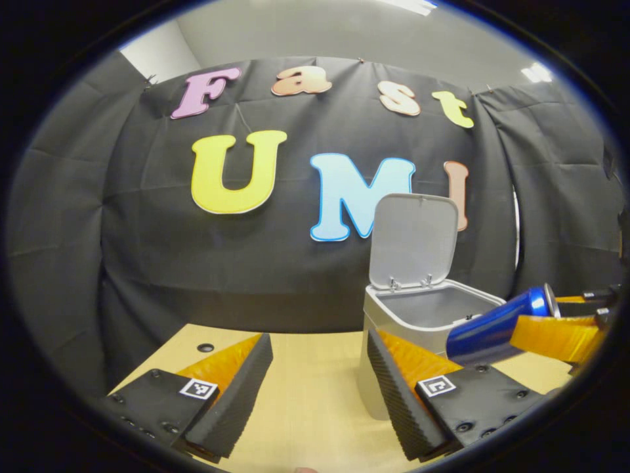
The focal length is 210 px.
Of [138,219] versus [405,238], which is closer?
[405,238]

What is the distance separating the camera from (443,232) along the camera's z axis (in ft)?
1.367

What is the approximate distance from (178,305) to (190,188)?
0.493 meters

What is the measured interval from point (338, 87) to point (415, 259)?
82.8 centimetres

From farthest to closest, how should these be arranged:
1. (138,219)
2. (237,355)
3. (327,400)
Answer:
1. (138,219)
2. (327,400)
3. (237,355)

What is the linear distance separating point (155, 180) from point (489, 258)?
1.489m

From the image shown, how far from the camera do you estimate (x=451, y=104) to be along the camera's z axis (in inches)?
28.87

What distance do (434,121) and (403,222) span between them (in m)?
0.762

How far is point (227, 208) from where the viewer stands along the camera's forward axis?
2.134 ft

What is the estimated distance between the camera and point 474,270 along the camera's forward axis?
742 mm

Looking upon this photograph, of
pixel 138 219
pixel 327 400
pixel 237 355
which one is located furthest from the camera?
pixel 138 219

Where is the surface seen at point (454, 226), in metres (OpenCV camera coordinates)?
(0.329, -0.030, 0.417)

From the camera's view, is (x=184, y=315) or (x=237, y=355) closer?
(x=237, y=355)

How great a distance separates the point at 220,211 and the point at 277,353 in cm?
54.0

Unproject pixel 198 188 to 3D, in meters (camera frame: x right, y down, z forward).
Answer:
(-0.402, -0.192, 0.629)

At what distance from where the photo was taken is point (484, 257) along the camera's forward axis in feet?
2.427

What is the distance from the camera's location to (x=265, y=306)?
2.231 feet

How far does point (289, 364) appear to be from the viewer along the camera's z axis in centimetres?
47.2

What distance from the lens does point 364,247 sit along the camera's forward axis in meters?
0.713

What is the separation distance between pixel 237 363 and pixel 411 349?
0.102 meters

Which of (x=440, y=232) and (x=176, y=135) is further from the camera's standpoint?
(x=176, y=135)

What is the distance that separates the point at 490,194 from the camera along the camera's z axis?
0.751 meters

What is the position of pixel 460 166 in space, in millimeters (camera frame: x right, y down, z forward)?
(635, -355, 713)
